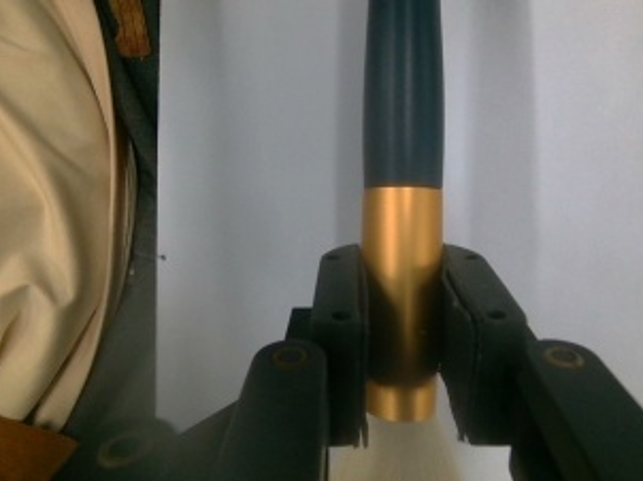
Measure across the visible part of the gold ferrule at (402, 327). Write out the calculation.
Actual size: about 4.0 cm
Edges: (402, 188), (402, 420)
Apparent size = 420 - 188 = 232 px
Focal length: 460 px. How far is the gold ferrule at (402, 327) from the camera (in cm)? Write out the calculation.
Distance = focal length * actual size / apparent size = 460 * 4.0 / 232 = 7.9 cm
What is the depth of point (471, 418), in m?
0.069
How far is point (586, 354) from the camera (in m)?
0.064
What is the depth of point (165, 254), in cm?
15.5
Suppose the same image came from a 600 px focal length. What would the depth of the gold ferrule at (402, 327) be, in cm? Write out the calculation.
Distance = focal length * actual size / apparent size = 600 * 4.0 / 232 = 10.3 cm
